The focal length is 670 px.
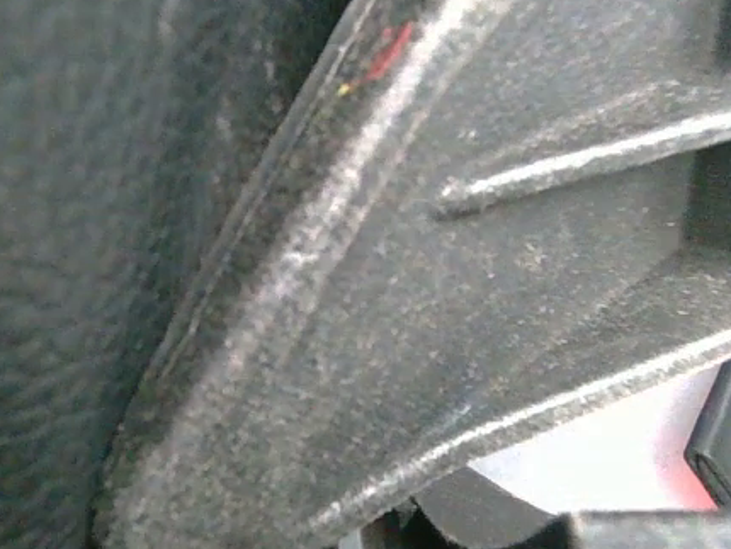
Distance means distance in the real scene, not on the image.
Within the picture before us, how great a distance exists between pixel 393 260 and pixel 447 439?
1.9 cm

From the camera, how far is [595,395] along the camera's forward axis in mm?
64

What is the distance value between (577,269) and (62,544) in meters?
0.053

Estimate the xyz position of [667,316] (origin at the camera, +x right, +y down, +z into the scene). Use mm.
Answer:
(31, 5, 72)

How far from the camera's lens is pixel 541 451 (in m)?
0.499

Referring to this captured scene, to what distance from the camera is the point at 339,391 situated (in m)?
0.053

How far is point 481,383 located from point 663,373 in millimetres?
19

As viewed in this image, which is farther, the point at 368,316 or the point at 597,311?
the point at 597,311

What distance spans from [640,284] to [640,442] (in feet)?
1.835

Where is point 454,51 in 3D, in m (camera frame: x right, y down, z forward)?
(0.006, -0.015, 0.046)

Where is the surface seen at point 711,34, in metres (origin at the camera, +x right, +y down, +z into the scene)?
(0.034, -0.023, 0.069)

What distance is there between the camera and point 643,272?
76mm

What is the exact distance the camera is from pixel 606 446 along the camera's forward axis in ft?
1.796

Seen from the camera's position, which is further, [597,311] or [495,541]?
[597,311]

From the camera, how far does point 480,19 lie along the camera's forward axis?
0.046 metres

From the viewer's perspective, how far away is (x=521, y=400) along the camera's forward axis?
0.206 feet

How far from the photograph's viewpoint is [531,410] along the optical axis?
62 mm

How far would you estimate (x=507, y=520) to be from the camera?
0.229 ft

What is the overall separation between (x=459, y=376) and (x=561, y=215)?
1.8 centimetres

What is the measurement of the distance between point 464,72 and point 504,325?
0.081ft
